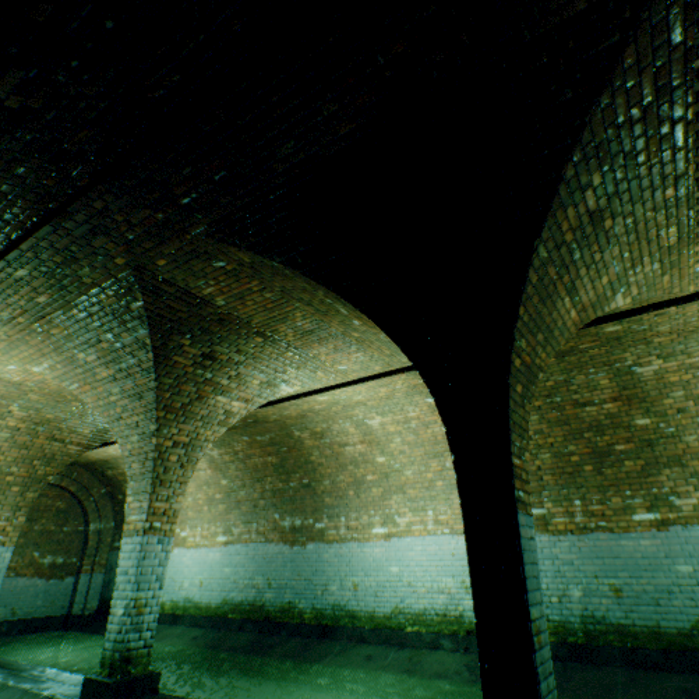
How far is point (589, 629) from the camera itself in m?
6.86

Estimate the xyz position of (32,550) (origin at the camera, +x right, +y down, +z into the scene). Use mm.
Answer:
(-9299, 5927, 13706)

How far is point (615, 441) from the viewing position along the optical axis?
7262mm

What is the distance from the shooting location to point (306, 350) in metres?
6.87

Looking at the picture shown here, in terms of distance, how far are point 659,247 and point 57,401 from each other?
10.0 meters

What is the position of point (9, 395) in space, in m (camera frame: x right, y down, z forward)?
(-6.13, 0.83, 8.41)

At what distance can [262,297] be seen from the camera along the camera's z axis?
18.0ft

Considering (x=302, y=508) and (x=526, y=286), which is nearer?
(x=526, y=286)

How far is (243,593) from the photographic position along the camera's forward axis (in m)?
11.2

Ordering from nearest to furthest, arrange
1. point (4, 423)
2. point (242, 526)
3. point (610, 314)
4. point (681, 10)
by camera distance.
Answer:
point (681, 10) < point (610, 314) < point (4, 423) < point (242, 526)

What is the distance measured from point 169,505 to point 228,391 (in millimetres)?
1781

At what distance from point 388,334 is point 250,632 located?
9.39 meters

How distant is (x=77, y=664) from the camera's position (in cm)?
992

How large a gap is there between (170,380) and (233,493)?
6.92 metres

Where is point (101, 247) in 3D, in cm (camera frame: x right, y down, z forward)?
(-240, -99, 447)

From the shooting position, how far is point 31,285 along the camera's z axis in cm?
510

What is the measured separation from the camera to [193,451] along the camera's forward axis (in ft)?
22.4

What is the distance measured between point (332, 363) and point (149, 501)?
325 centimetres

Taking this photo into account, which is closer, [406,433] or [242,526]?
[406,433]

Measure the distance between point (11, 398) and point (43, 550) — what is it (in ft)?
26.4

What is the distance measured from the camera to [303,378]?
24.6ft

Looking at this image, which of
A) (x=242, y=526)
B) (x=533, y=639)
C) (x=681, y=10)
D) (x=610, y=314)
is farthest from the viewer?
(x=242, y=526)

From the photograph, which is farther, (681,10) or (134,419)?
(134,419)
